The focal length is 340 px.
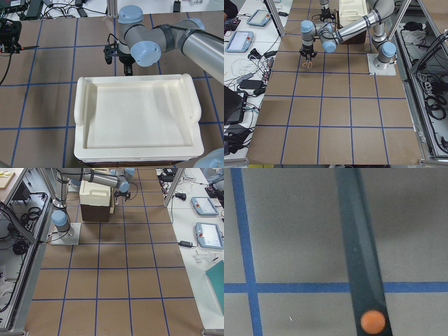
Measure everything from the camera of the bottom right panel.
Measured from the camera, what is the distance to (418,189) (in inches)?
11.24

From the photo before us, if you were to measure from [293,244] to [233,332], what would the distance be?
11.0 centimetres

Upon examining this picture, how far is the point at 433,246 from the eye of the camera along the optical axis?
29.3cm

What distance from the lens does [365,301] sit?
0.452 ft

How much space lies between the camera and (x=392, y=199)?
0.290 metres

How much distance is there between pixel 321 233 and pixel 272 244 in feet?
0.150

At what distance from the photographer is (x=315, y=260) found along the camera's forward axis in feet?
1.021

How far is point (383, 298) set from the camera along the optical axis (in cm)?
13.8

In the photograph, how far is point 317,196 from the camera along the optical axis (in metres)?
0.300

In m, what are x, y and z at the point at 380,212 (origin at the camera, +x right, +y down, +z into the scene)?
(0.038, -0.034, 0.294)

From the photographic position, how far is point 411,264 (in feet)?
0.980

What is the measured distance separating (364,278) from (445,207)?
0.578 ft

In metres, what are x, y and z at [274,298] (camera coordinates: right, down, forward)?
(-0.057, 0.044, 0.324)

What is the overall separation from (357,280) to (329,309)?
187mm

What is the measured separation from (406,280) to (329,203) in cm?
9.6

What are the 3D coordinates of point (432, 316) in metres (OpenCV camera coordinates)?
(0.088, 0.059, 0.306)

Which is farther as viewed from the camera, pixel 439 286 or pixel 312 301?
pixel 312 301

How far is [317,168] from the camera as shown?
295mm

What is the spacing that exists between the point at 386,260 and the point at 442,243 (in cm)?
5.0

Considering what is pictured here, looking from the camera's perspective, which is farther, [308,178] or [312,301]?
[312,301]
